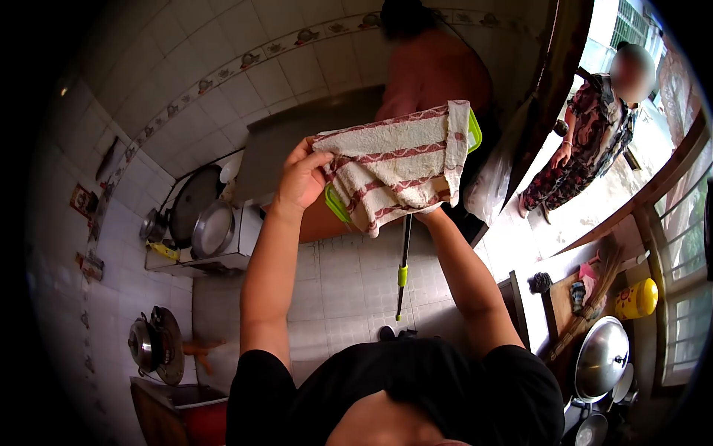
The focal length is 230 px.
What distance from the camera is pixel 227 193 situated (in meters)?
1.16

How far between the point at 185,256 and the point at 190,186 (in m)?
0.62

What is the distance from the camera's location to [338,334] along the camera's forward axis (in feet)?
4.72

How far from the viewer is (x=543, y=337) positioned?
57.1 cm

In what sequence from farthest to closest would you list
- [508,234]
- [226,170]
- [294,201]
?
[508,234]
[226,170]
[294,201]

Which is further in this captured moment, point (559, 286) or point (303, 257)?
point (303, 257)

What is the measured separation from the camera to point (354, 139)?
1.052ft

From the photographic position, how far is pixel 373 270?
1581 mm

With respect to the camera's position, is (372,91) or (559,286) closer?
(559,286)

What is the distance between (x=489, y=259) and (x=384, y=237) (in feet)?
2.65

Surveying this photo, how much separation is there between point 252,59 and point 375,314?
1.76 m

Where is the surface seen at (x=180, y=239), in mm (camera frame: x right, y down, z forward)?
(-1403, 78, 1197)

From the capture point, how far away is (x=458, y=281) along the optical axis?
38.9 cm

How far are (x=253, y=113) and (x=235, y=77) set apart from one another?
11.58 inches

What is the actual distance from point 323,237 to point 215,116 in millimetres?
1208

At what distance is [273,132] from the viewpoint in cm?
143.4

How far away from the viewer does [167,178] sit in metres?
1.43

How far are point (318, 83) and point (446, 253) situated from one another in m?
1.21

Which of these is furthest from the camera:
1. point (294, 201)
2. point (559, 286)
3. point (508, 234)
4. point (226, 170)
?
point (508, 234)

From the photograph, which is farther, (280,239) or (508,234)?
(508,234)

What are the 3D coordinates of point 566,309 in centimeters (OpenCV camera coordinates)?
(68.6, 28.9, 55.8)

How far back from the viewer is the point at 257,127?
4.318ft

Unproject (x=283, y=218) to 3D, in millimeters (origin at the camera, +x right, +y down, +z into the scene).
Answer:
(-135, -15, 315)
